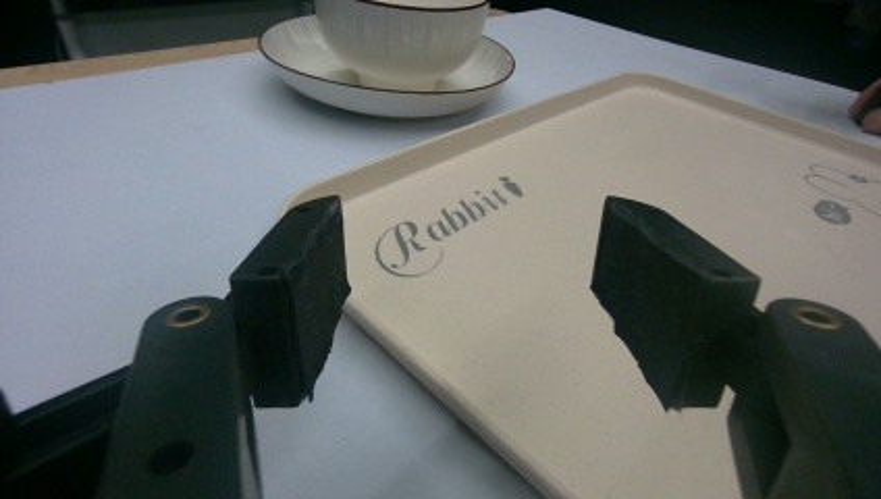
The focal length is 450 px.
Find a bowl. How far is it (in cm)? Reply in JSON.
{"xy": [402, 40], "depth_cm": 26.4}
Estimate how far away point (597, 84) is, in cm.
36.8
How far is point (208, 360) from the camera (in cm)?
6.3
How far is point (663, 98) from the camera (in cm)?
39.8
